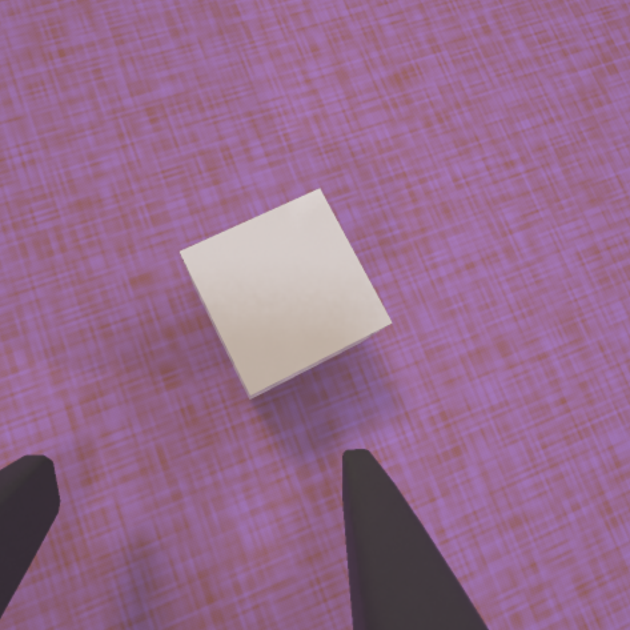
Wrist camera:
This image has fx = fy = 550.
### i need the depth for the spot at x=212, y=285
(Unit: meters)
The spot at x=212, y=285 sits about 0.122 m away.

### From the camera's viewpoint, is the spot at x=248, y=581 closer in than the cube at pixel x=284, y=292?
no

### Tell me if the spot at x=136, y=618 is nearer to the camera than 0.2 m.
yes

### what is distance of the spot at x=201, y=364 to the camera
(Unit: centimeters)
That's 15.4 cm.

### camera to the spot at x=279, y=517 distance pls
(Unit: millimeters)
Roughly 149 mm.

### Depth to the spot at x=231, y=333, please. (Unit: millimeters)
About 120 mm from the camera.

